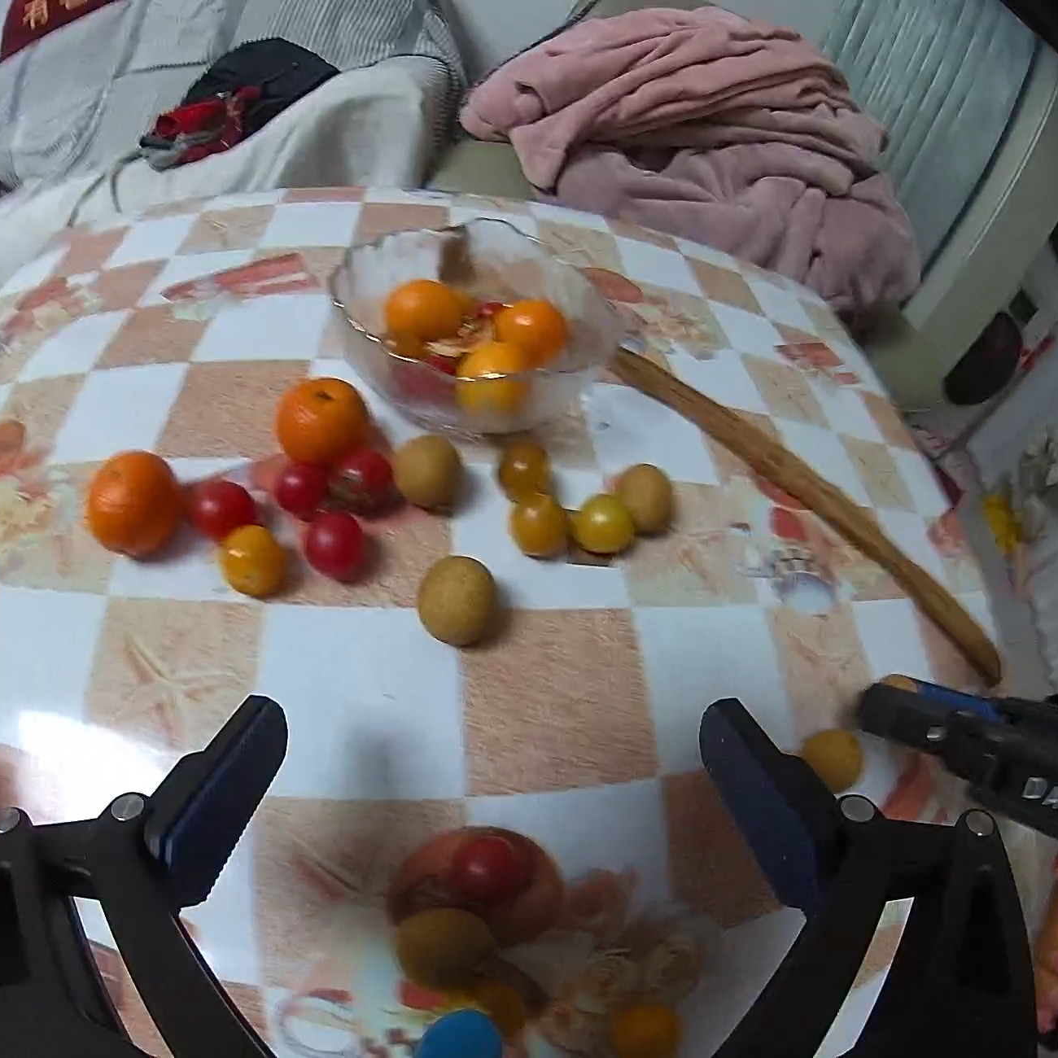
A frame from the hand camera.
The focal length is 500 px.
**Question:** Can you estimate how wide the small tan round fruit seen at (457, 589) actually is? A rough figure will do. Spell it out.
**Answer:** one inch

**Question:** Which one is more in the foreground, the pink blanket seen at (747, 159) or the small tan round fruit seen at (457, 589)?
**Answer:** the small tan round fruit

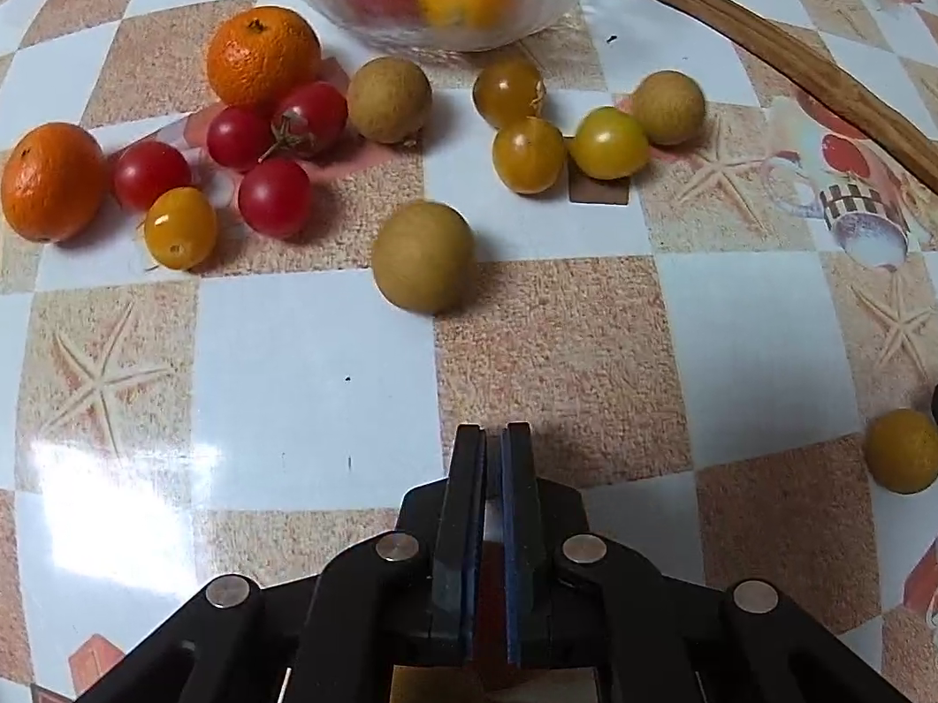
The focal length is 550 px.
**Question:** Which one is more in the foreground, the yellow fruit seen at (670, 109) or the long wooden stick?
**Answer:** the yellow fruit

